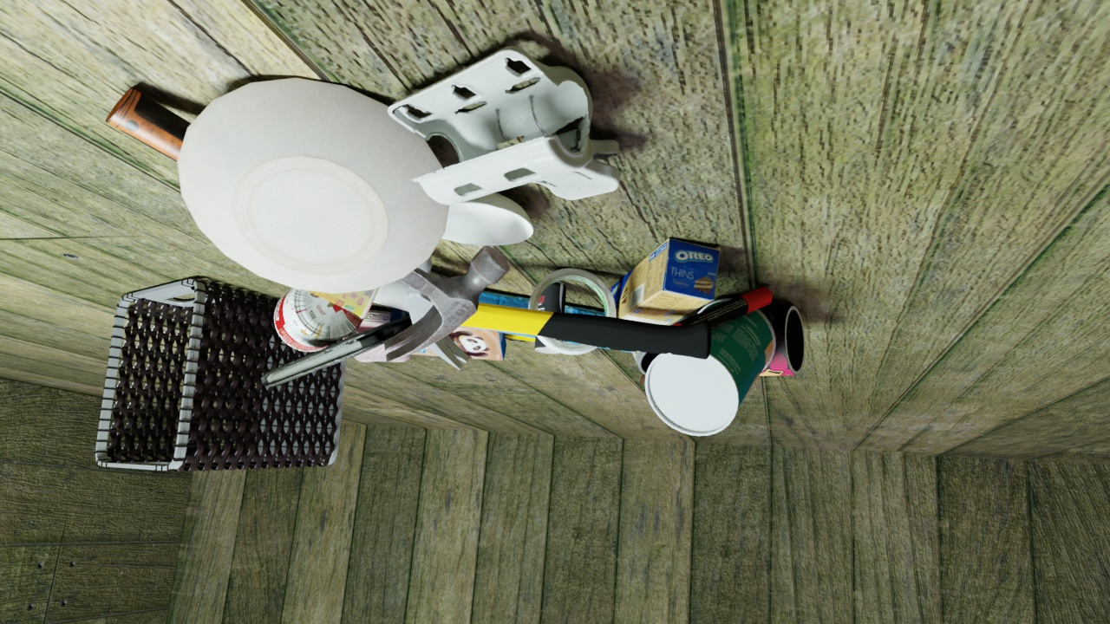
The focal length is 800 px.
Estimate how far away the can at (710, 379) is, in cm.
86.6
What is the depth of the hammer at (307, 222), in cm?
63.0
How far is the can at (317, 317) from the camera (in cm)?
97.2
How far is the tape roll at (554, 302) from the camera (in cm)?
85.9
